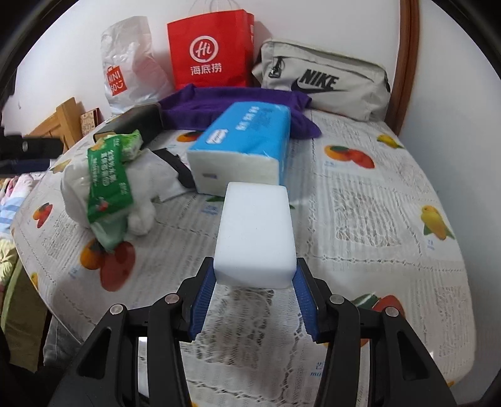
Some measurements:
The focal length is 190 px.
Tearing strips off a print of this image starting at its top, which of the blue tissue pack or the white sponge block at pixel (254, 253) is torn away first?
the blue tissue pack

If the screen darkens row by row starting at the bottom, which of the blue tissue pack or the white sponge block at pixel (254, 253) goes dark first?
the white sponge block

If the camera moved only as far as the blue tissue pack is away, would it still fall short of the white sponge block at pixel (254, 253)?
no

